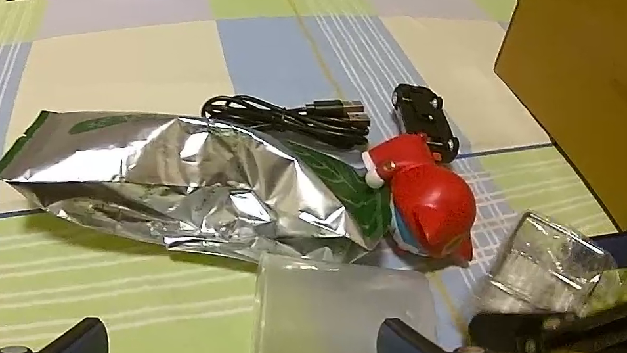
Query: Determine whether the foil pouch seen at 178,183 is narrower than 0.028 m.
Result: Nope.
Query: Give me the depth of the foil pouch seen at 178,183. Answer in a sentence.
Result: The depth of the foil pouch seen at 178,183 is 21.9 cm.
